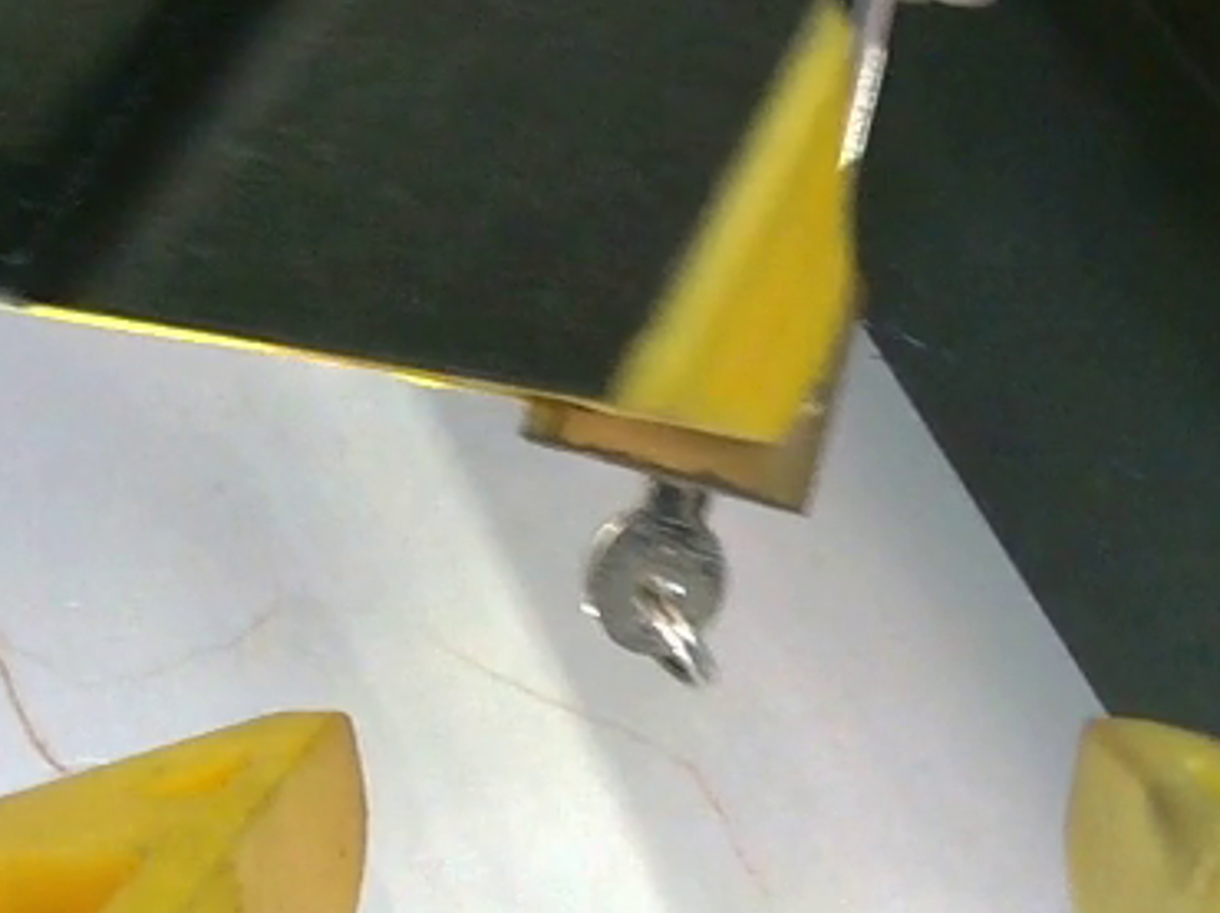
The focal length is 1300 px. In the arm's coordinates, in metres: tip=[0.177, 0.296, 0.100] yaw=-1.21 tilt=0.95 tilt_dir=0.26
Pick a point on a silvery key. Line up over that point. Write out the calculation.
Silvery key: pixel (657, 591)
Spot straight below the gripper: (619, 869)
Error right in the picture ≈ -0.003 m
Error up in the picture ≈ 0.021 m
Picture right, in the arm's axes = (cos(yaw), sin(yaw)) = (cos(-1.21), sin(-1.21)) = (0.353, -0.936)
Picture up, in the arm's axes = (-sin(yaw), cos(yaw)) = (0.936, 0.353)
Move = error right * picture right + error up * picture up = -0.003 * (0.353, -0.936) + 0.021 * (0.936, 0.353) = (0.019, 0.010) m
Target = tip + move = (0.177, 0.296) + (0.019, 0.010) = (0.196, 0.306) m
Length of the move = sqrt(0.019^2 + 0.010^2) = 0.021 m
Lined up already (within 0.02 m)? 0.021 >= 0.02, so no
